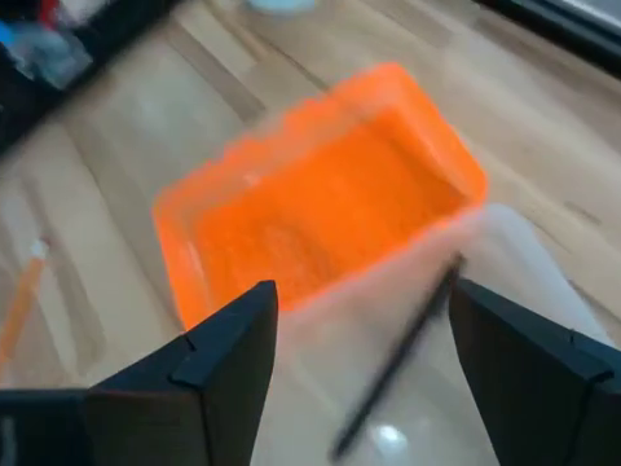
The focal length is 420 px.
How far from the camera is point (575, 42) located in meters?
0.281

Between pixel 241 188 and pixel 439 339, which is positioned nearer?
pixel 439 339

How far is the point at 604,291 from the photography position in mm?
232

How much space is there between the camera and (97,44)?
18.09 inches

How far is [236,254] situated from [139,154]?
16.2 centimetres

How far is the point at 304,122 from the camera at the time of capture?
1.086 ft

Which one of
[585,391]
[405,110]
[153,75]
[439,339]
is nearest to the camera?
[585,391]

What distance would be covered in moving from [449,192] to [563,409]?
0.744 ft

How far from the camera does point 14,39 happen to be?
0.440 m

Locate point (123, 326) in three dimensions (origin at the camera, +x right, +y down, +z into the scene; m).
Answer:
(-0.144, 0.073, 0.333)

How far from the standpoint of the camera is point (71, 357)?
0.341 m

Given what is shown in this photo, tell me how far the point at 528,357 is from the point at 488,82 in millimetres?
280

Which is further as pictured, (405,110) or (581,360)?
(405,110)

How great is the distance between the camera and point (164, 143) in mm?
395

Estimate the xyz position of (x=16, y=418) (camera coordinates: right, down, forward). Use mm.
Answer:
(-25, 16, 36)

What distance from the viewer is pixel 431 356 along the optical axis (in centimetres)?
25.0

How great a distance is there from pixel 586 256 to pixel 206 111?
1.068 ft

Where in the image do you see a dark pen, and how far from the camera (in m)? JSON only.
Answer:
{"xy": [400, 348], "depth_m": 0.257}
